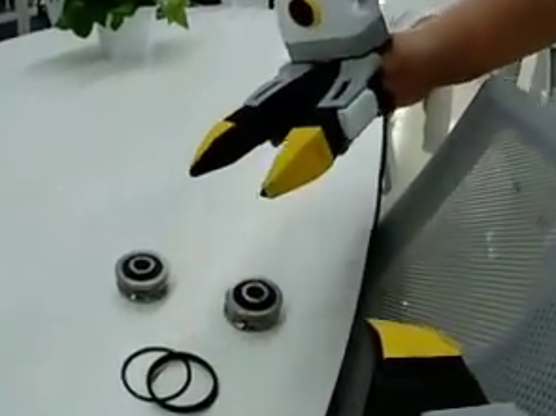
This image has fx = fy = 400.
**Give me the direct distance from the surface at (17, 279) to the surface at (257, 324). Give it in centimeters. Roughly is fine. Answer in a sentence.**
It's about 20 centimetres.

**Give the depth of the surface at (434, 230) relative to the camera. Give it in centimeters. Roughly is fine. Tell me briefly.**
34 centimetres, roughly.

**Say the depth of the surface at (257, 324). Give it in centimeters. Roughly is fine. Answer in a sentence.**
Its depth is about 28 centimetres.

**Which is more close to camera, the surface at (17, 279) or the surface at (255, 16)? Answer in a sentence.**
The surface at (17, 279) is the nearer one.

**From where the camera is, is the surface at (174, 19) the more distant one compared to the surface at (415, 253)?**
yes

